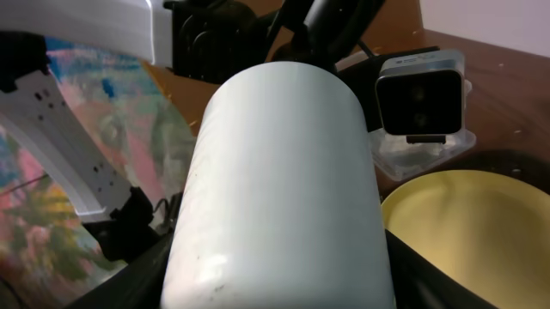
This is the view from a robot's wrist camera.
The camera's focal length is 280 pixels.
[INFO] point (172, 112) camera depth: 977 mm
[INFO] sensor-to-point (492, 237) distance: 298 mm
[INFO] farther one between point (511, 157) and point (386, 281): Point (511, 157)
